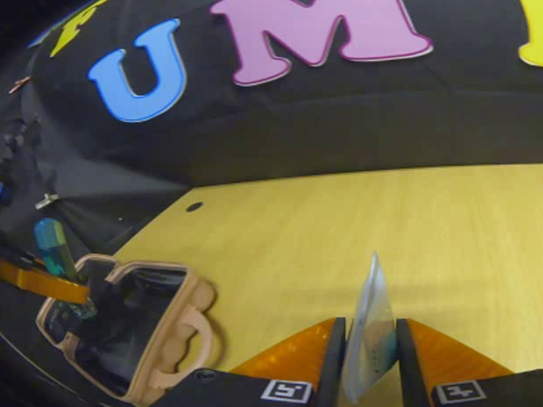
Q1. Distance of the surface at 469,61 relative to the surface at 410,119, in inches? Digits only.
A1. 7.7

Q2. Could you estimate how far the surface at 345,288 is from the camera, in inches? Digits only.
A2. 12.2

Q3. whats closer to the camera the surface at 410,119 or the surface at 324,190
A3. surface at 410,119

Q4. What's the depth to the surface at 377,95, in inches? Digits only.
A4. 17.7

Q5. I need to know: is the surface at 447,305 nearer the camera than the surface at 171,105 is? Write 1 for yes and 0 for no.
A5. 1

